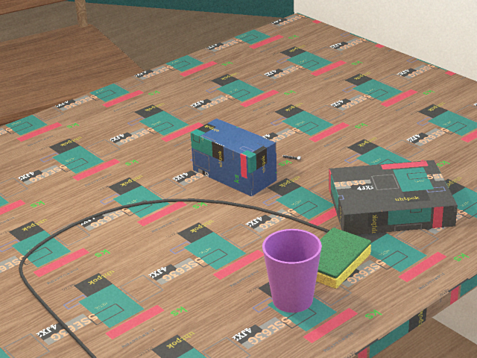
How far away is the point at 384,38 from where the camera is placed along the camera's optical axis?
2109 mm

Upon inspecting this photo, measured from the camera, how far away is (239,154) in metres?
1.603

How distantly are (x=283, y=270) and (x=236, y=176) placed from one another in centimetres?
34.0

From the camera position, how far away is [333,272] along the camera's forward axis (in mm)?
1406

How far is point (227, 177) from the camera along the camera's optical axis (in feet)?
5.417

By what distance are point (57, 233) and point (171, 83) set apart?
55.0cm

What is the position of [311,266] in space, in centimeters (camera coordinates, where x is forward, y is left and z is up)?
(133.0, -9.9, -11.8)

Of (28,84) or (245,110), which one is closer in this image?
(245,110)

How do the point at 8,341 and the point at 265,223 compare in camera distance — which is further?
the point at 265,223

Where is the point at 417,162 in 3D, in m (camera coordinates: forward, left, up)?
(1.624, -0.295, 0.028)

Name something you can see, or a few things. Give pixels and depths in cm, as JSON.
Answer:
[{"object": "box", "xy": [234, 156], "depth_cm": 161.6}]

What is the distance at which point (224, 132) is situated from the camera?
166.4cm

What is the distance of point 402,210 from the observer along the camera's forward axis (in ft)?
4.950

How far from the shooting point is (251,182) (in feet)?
5.299

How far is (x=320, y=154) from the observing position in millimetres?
1737

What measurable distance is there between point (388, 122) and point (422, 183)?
0.282 m

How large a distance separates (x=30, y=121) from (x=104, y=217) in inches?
15.08

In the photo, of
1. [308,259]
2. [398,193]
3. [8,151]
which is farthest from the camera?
[8,151]
